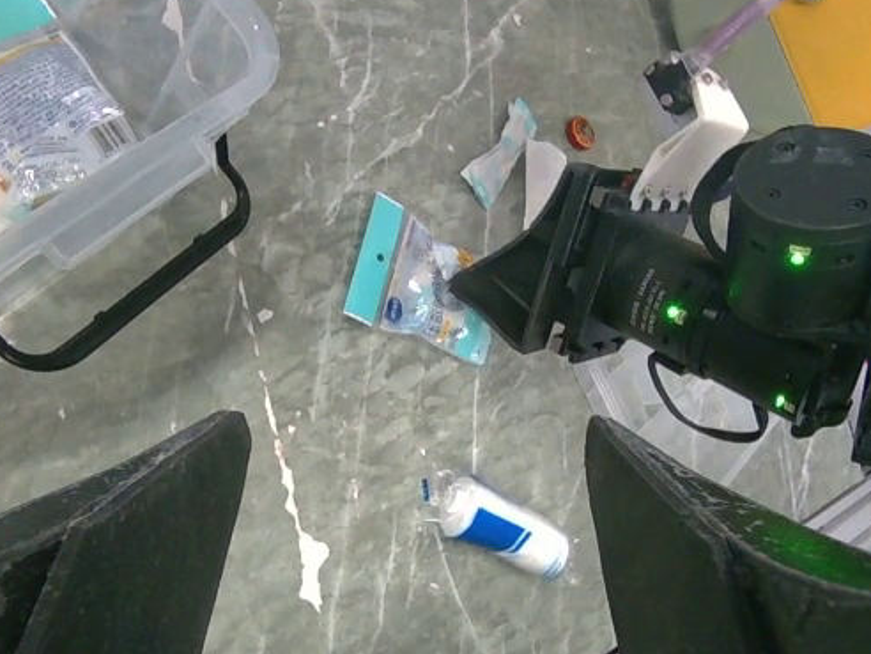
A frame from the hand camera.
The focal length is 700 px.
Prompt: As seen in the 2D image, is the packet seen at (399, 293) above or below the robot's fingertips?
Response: above

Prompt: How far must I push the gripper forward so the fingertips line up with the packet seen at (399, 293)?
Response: 19.7 centimetres

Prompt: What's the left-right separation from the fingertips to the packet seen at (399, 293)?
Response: 2.9 centimetres left

